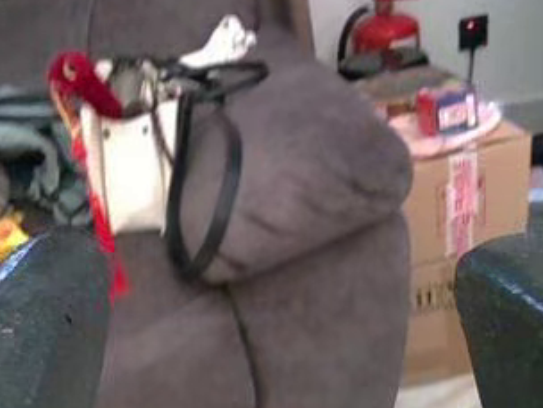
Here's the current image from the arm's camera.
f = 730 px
[request] Taking 40 cm as the threshold, is pixel (524, 210) beyond it from the camera?
Options: No | Yes
[reply] Yes
[request] Please report the distance between the lens and pixel (311, 188).
Options: 35.9 cm | 78.3 cm | 16.4 cm | 170.9 cm
[reply] 78.3 cm
[request] What depth would a depth sensor at the camera report for pixel (393, 265)?
Options: 215.9 cm | 339.5 cm | 87.4 cm | 137.3 cm
[reply] 87.4 cm
[request] Compute the depth of pixel (295, 401) in camera coordinates.
Options: 155.5 cm | 92.2 cm
[reply] 92.2 cm
[request] Give me the range from the camera to pixel (443, 221).
Options: 107.6 cm | 188.4 cm
[reply] 107.6 cm
[request] Depth check: is pixel (70, 93) in front of pixel (197, 330) from the camera's point of view?
Options: No | Yes
[reply] Yes
